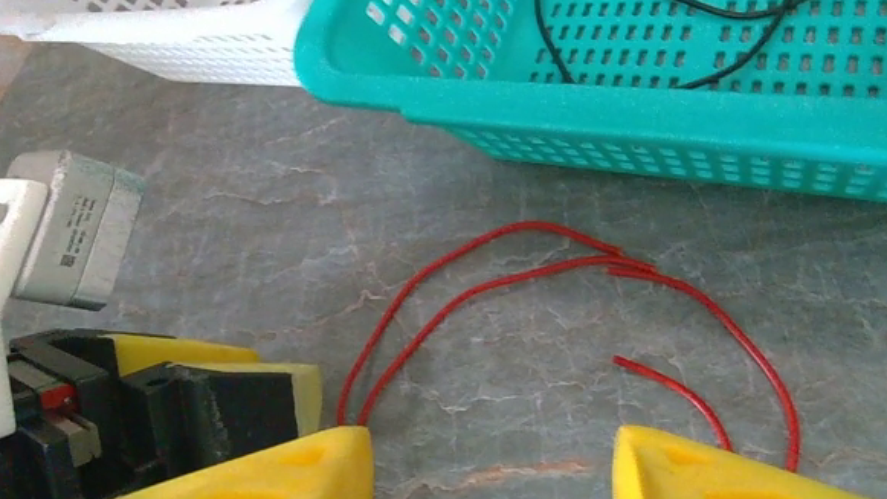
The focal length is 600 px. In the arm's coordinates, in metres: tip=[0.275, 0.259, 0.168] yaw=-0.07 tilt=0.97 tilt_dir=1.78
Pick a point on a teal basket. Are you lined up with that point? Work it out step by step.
Teal basket: pixel (638, 136)
Where the gripper would land, going straight down: (649, 494)
Offset right in the picture: about 0.024 m
Offset up in the picture: about 0.083 m
Picture right, in the arm's axes = (cos(yaw), sin(yaw)) = (cos(-0.07), sin(-0.07)) = (0.998, -0.070)
Picture up, in the arm's axes = (-sin(yaw), cos(yaw)) = (0.070, 0.998)
Move = offset right * picture right + offset up * picture up = 0.024 * (0.998, -0.070) + 0.083 * (0.070, 0.998) = (0.030, 0.081) m
Target = tip + move = (0.275, 0.259) + (0.030, 0.081) = (0.305, 0.340) m
Length of the move = sqrt(0.030^2 + 0.081^2) = 0.086 m
Lined up (within 0.02 m)? 0.086 >= 0.02, so no
